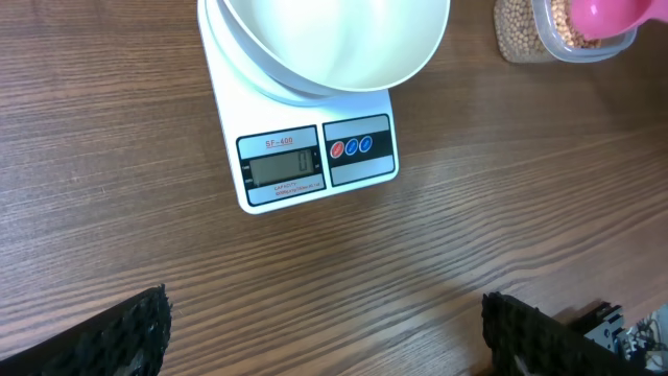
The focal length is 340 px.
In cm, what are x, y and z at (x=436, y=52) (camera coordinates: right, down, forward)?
(11.0, -14.8, 36.5)

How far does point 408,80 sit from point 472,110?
3.55 inches

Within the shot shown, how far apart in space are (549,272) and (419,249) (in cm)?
21.1

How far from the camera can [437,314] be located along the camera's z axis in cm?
35.9

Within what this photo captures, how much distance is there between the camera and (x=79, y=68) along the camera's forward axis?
0.778 ft

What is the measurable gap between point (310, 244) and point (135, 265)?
0.138m

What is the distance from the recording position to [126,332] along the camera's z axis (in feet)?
0.248

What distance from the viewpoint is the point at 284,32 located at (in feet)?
0.848

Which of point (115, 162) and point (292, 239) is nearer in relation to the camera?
point (115, 162)

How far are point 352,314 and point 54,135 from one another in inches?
10.84

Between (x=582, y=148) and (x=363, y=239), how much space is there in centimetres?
36.3

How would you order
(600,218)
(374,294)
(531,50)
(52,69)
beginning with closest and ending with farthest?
(52,69), (374,294), (531,50), (600,218)

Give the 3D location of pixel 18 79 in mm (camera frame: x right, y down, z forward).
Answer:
(-211, -73, 223)

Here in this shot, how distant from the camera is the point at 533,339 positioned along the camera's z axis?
0.078m

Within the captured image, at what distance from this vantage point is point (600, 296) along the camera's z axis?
0.475m

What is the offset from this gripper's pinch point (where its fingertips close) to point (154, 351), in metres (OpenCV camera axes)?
(-0.046, 0.009, -0.008)

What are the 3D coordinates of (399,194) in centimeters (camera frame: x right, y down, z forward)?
(6.5, 0.6, 34.3)

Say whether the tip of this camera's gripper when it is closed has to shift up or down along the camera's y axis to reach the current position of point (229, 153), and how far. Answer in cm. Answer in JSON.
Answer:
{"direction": "up", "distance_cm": 6.1}

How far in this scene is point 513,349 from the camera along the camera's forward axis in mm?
86

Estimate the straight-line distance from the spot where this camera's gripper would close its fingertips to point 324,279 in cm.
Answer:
21.9

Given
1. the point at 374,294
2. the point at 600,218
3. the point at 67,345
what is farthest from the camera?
the point at 600,218

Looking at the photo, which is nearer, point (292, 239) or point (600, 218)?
point (292, 239)

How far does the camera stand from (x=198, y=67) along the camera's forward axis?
0.269 meters

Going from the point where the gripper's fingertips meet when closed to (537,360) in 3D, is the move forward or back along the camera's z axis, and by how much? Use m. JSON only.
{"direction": "back", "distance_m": 0.018}

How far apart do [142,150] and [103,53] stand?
0.243 ft

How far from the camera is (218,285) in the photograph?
0.272 m
